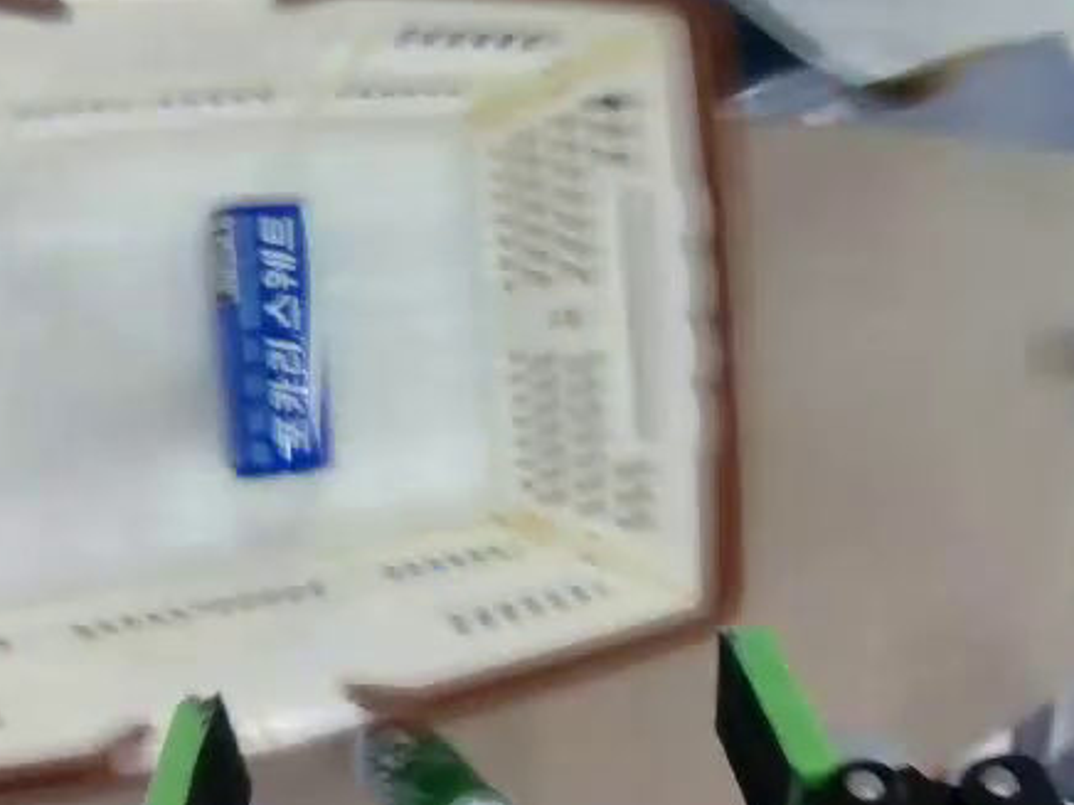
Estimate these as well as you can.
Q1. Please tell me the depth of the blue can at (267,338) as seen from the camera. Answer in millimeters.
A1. 421 mm from the camera.

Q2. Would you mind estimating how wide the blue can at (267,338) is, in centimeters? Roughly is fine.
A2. Something like 5 cm.

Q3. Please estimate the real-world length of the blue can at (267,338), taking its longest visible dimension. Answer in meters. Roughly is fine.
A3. 0.13 m or so.

